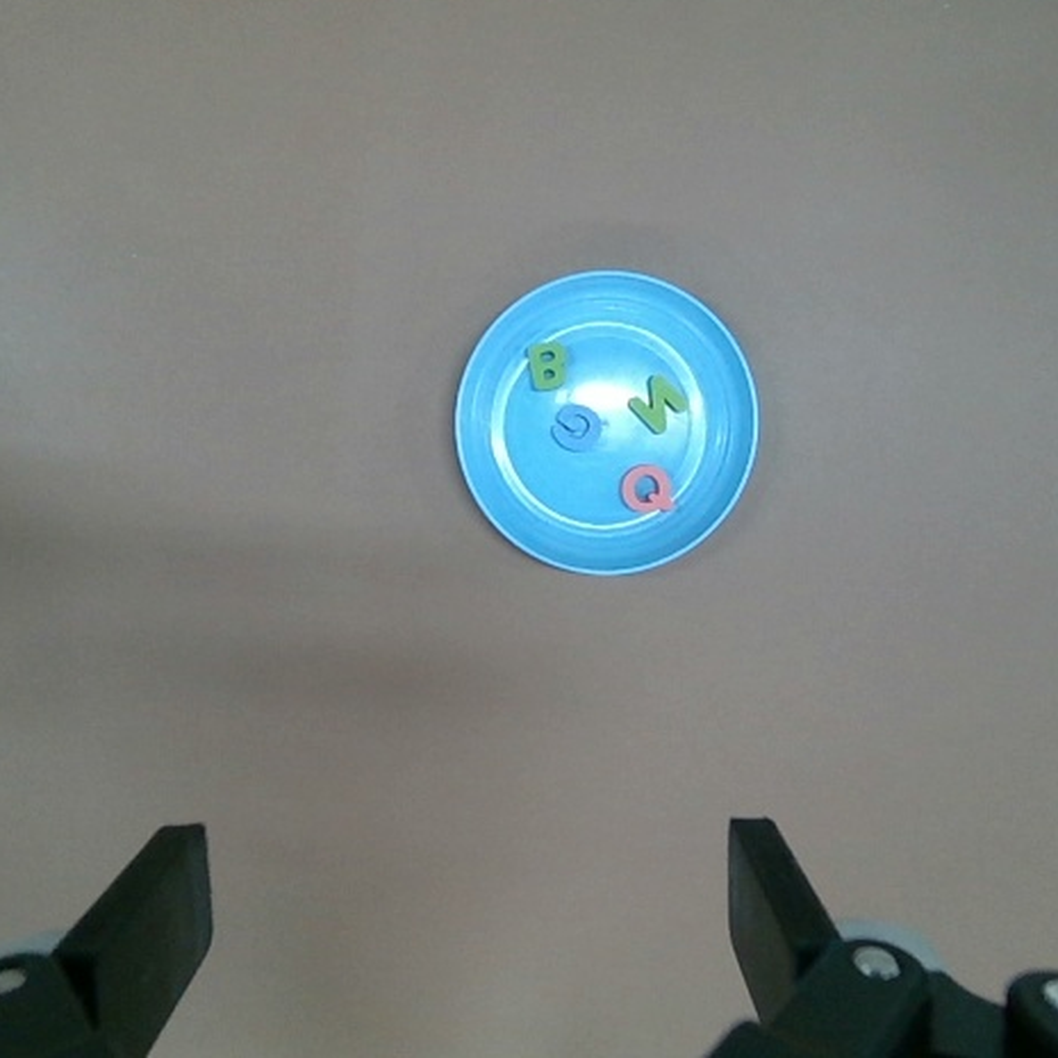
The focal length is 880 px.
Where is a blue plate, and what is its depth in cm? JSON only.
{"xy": [608, 403], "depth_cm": 59.0}
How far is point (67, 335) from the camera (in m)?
0.596
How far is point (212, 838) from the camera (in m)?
0.618
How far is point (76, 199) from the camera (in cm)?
59.0
